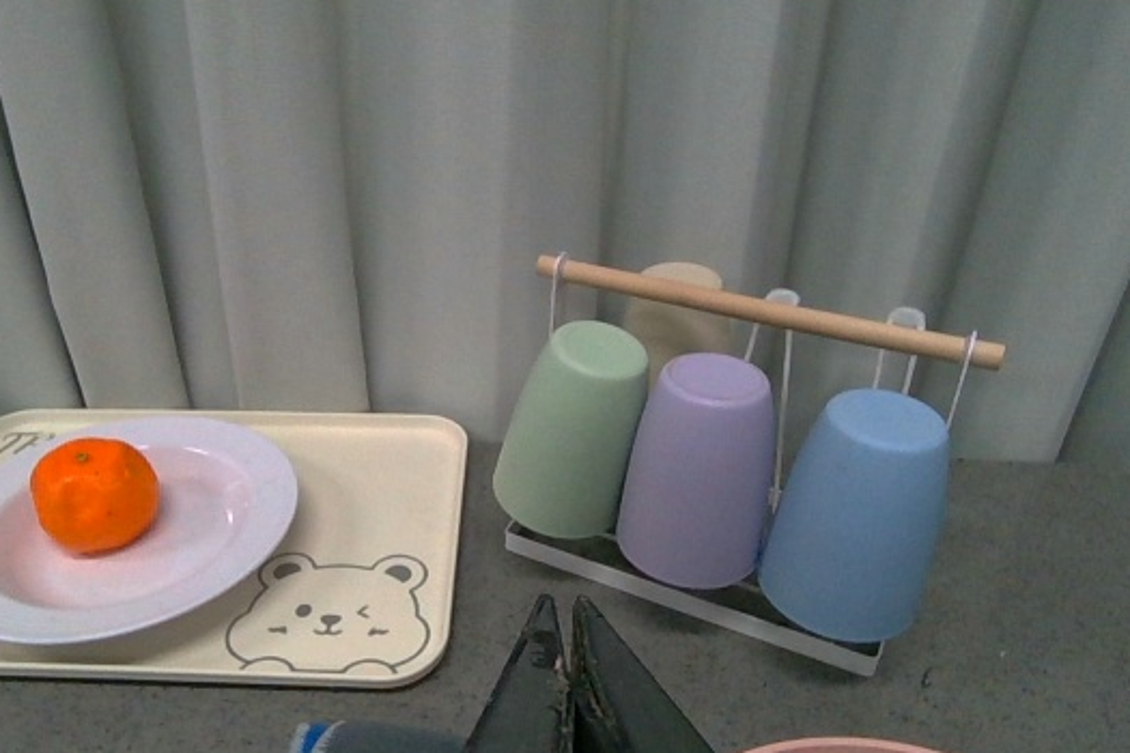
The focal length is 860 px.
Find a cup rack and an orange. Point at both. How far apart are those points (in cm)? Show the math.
Cup rack: pixel (735, 607), depth ≈ 49.4 cm
Orange: pixel (93, 489), depth ≈ 52.6 cm
Offset across the image ≈ 39.0 cm
Depth offset = 52.6 - 49.4 = 3.2 cm
Total distance = sqrt(offset across the image^2 + depth offset^2) = sqrt(39.0^2 + 3.2^2) = 39.1 cm
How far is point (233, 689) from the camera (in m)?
0.46
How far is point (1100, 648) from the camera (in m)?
0.49
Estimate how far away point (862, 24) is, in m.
0.55
